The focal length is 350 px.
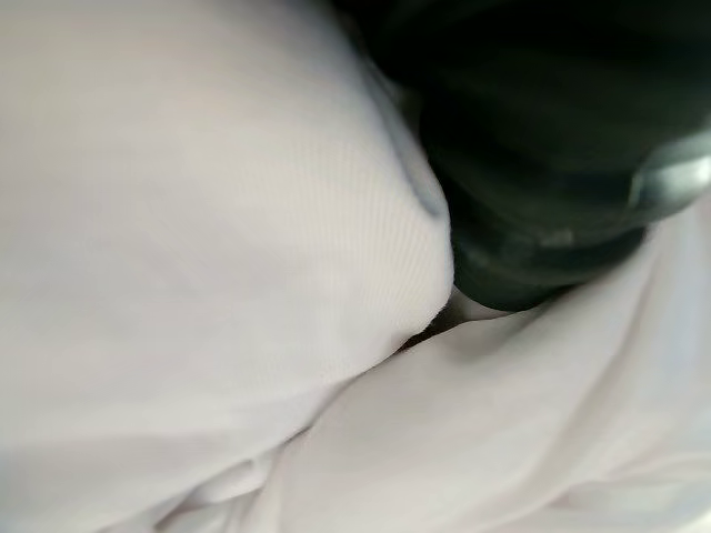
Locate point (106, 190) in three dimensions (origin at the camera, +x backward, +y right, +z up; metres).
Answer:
(-0.060, -0.044, 0.016)

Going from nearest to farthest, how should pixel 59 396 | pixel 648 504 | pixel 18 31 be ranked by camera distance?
1. pixel 18 31
2. pixel 59 396
3. pixel 648 504

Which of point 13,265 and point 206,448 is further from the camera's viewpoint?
point 206,448

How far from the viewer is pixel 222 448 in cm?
8.3

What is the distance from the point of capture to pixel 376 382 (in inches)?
3.19

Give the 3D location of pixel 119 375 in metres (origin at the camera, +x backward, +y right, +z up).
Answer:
(-0.073, -0.051, -0.019)

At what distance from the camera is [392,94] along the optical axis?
64 millimetres

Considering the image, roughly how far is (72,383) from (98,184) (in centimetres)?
4.2

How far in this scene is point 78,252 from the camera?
0.06 meters

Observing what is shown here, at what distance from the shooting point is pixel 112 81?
0.05 meters

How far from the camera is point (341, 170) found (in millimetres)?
63

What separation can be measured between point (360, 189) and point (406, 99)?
19mm

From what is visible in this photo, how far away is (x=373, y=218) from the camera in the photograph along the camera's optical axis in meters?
0.07

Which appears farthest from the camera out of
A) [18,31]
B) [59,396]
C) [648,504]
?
[648,504]

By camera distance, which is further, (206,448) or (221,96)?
(206,448)

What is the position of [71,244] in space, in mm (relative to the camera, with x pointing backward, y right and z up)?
(-62, -52, 7)

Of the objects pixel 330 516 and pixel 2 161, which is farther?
pixel 330 516

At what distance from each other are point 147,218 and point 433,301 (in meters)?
0.06

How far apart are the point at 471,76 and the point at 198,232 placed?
5.4cm

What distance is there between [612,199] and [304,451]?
0.08 metres

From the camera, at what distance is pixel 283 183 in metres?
0.06

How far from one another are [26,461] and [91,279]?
4.9cm

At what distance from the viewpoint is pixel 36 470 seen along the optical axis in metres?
0.08
